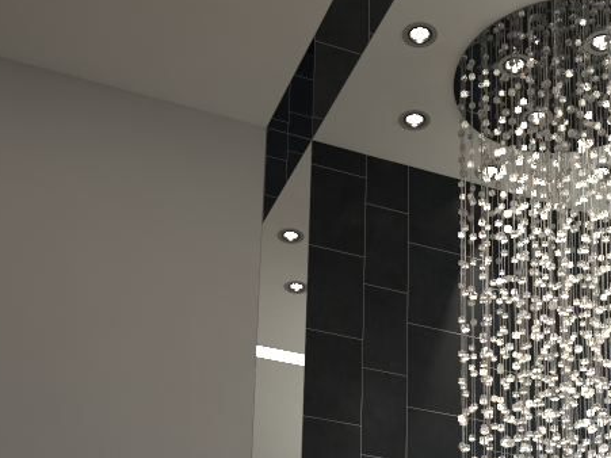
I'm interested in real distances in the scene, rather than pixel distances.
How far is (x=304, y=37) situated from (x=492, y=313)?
2.02 m

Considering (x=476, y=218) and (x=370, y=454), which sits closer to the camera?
(x=370, y=454)

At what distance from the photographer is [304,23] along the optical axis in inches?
273

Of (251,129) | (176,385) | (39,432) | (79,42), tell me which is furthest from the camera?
(251,129)

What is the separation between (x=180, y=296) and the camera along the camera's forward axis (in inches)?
272

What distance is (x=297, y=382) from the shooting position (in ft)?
22.6

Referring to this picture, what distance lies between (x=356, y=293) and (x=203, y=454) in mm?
1494

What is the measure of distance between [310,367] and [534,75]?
2.07 metres

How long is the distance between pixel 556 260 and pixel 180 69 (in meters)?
2.69

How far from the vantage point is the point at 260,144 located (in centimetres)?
762

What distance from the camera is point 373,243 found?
756 centimetres

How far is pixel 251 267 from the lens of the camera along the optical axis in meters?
7.17

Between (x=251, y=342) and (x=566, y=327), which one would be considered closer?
(x=566, y=327)

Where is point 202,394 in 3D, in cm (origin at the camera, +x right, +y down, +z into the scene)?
(-58, 90, 664)

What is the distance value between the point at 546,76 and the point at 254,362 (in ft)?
7.18

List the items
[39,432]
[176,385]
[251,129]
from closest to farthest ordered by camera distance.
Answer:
[39,432] → [176,385] → [251,129]

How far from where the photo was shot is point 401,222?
771 centimetres

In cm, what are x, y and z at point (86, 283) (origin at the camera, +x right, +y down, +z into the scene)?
(-122, 30, 674)

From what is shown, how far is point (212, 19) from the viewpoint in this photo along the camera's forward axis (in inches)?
274

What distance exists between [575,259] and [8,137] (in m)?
3.67

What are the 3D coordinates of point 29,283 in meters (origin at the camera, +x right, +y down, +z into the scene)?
(-1.50, 0.30, 6.62)

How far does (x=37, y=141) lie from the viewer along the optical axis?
708 centimetres

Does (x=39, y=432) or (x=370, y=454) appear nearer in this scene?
(x=39, y=432)
